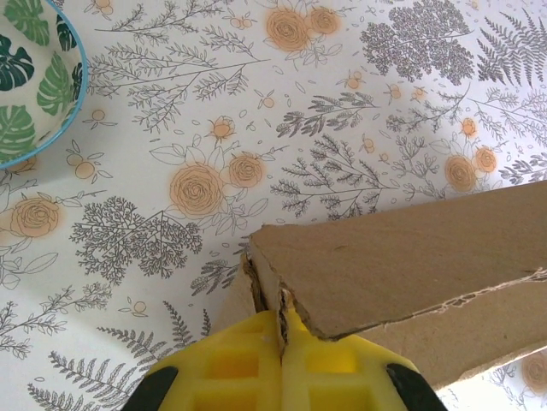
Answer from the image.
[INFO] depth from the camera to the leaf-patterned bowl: 0.221 m.
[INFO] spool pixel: Not in this picture.
